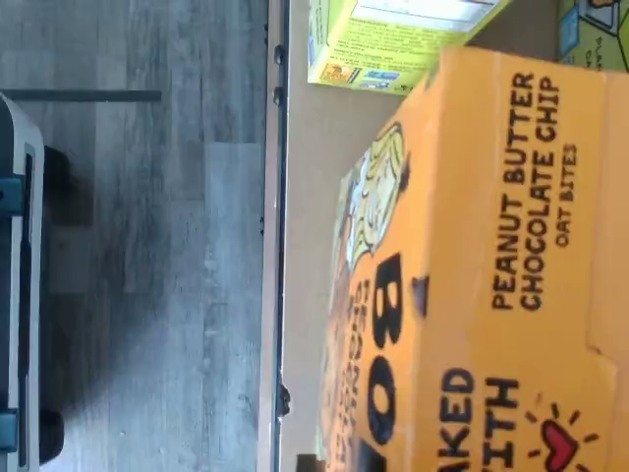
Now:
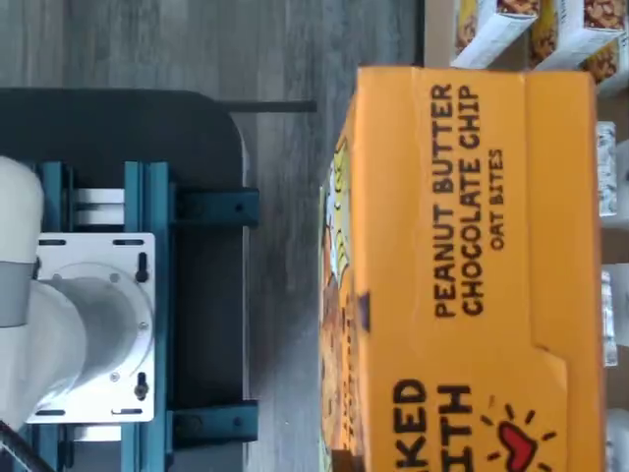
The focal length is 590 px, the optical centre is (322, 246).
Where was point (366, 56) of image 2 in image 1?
[215, 45]
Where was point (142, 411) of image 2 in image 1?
out of view
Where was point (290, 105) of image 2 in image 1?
[132, 94]
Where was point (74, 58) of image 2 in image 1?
out of view
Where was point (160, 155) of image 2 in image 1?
out of view
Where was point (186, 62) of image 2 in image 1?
[19, 47]
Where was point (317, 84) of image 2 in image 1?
[162, 73]
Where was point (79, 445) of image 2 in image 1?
out of view
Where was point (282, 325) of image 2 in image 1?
[119, 329]
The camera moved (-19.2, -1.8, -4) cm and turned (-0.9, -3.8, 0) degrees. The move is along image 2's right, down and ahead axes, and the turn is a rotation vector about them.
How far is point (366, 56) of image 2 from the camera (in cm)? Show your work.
Match in image 1: (215, 45)
Lens distortion: small
Without the rotation = (215, 45) rotated by (0.9, 3.8, 0) degrees = (255, 37)
Parallax in x = 255 - 366 = -111 px
Pixels from centre = 255 - 322 = -67 px
Depth = (focal length * move right - pixels from centre * move ahead) / parallax = (590 * (-19.2) - (-67) * (-4)) / (-111) = (-11328 - 268) / (-111) = -11596 / (-111) = 104.5 cm
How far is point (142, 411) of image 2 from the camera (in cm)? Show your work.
Match in image 1: out of view, so can't triangulate
Estimated depth ≈ 60.7 cm
